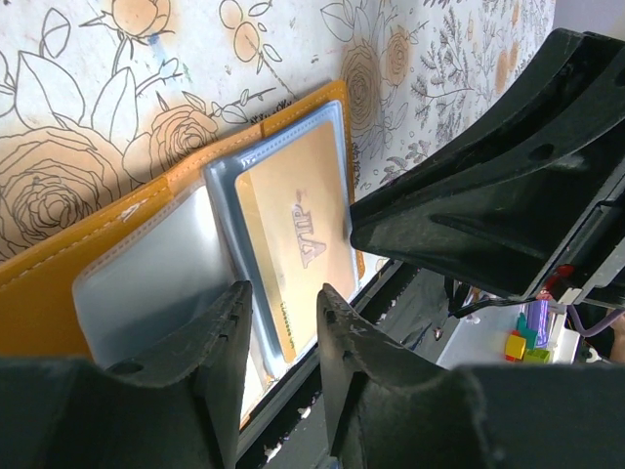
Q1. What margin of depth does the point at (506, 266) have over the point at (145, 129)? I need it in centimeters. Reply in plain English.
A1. The difference in camera distance, the point at (506, 266) minus the point at (145, 129), is 8 centimeters.

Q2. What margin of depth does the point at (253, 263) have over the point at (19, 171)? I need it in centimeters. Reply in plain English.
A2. The difference in camera distance, the point at (253, 263) minus the point at (19, 171), is 5 centimeters.

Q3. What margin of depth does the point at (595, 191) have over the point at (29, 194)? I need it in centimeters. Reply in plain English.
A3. The difference in camera distance, the point at (595, 191) minus the point at (29, 194), is 6 centimeters.

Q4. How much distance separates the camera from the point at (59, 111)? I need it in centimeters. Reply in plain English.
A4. The camera sees the point at (59, 111) at a depth of 9 centimeters.

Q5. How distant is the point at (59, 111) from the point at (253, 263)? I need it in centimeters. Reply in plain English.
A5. Measured in 3D, the distance from the point at (253, 263) to the point at (59, 111) is 7 centimeters.

